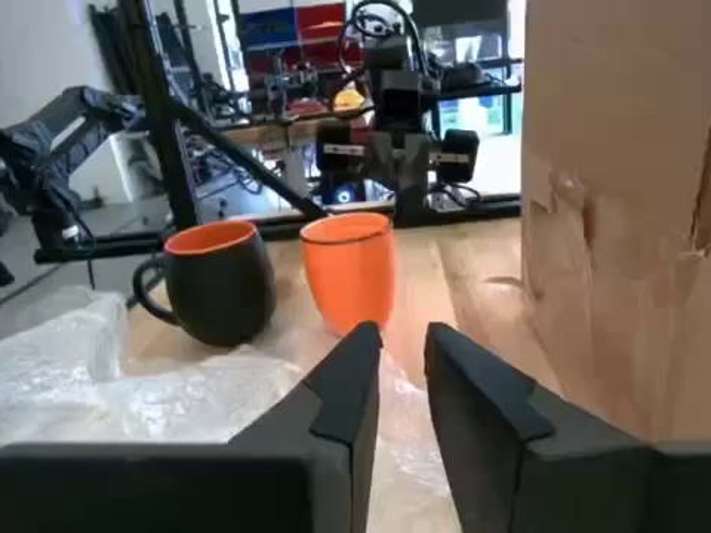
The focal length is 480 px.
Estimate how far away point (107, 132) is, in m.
0.856
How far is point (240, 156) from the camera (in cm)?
64.5
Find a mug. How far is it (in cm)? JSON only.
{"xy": [214, 264], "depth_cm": 39.0}
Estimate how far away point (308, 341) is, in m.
0.422
